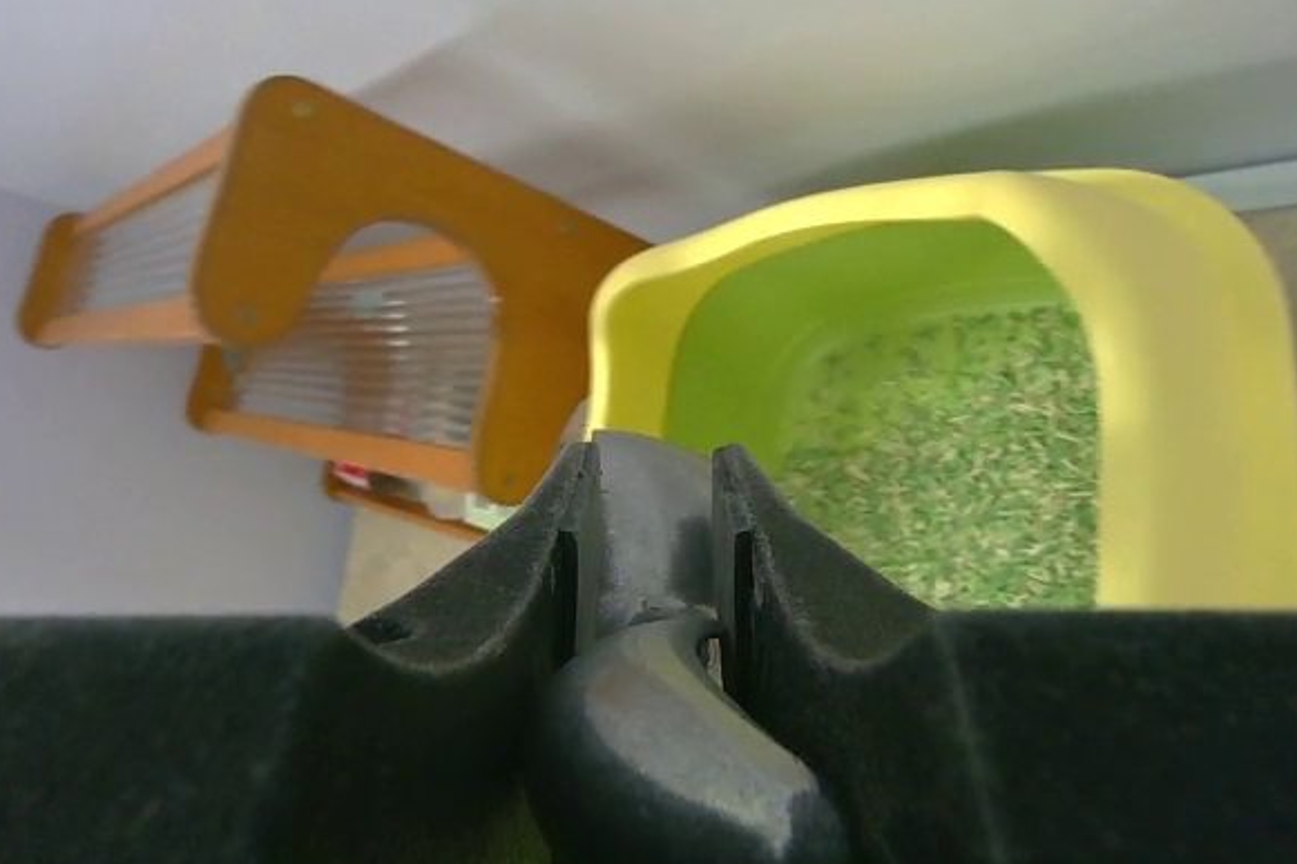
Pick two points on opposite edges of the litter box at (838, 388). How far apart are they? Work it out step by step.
Real size: about 26.2 cm
Edge pixels: (592, 388), (1295, 388)
Apparent size = 1295 - 592 = 703 px
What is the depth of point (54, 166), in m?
0.63
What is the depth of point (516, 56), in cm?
40.1
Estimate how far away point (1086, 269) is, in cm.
24.2
